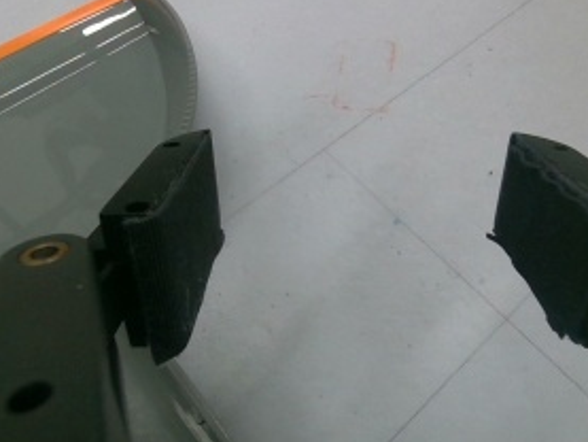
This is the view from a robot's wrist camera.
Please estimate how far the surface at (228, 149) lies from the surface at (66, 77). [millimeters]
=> About 85 mm, straight-line.
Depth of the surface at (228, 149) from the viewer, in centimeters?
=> It's 19.1 cm away.
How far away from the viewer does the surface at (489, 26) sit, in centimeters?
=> Around 21.0 cm.
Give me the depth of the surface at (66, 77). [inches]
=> The depth is 8.4 in.
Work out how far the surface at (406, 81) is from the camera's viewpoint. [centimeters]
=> Somewhere near 19.9 cm.
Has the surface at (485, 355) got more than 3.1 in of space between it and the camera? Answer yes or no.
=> Yes.
